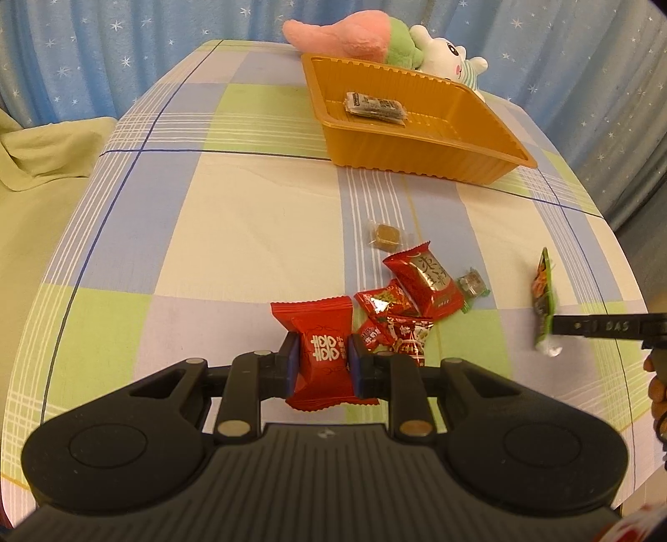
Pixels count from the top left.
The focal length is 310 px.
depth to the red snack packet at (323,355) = 14 cm.
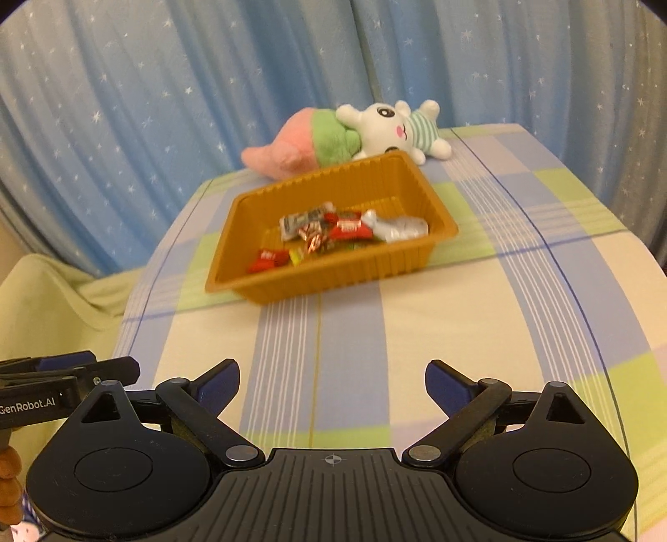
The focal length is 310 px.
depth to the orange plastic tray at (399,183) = 43 cm.
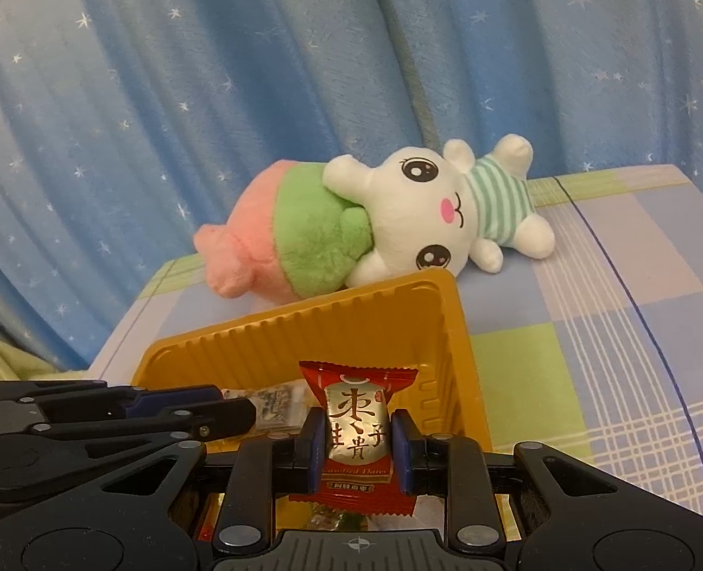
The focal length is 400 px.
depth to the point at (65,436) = 11 cm.
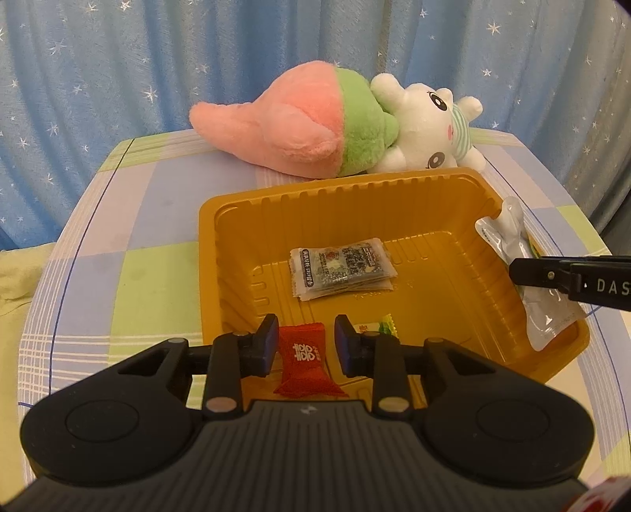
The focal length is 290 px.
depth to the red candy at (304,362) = 18 cm.
